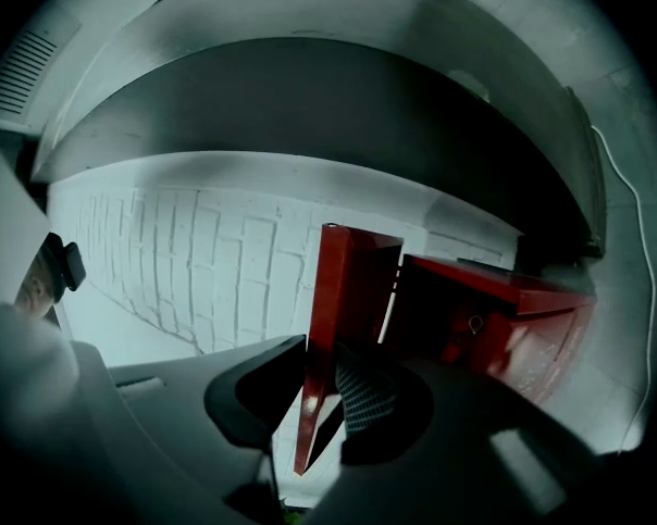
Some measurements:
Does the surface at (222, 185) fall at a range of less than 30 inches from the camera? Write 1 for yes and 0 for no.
1
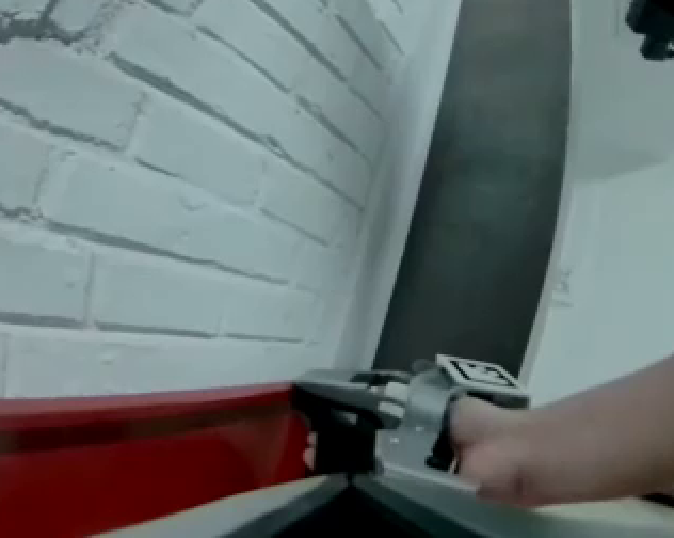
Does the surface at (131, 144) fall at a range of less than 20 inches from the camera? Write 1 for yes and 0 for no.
1
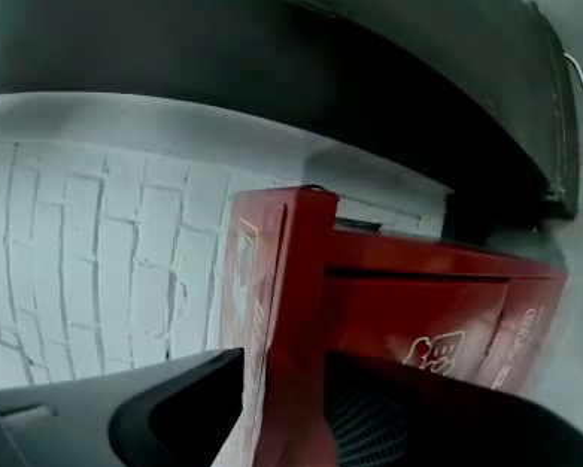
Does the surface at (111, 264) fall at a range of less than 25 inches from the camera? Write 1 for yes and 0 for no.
1
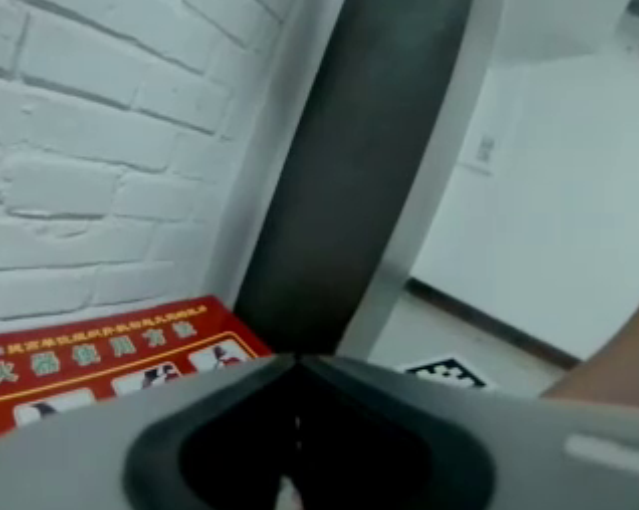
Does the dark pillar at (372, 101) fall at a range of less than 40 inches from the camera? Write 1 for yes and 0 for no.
1
